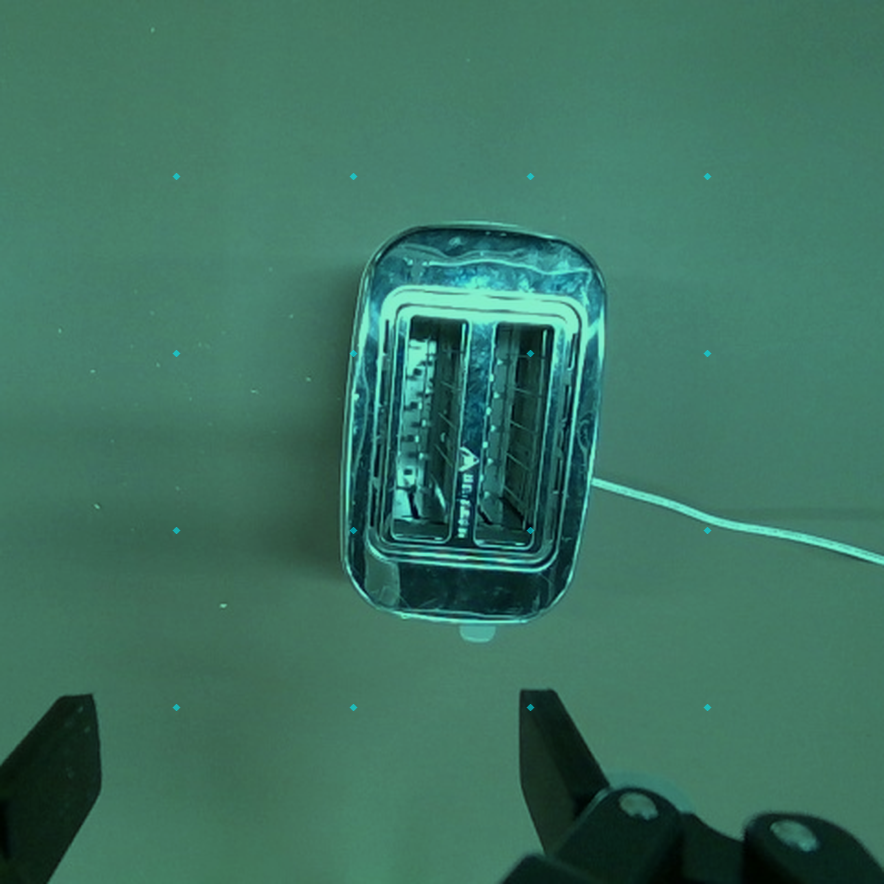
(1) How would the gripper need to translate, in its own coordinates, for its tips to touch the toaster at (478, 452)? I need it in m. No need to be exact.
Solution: right by 0.09; up by 0.02; forward by 0.28
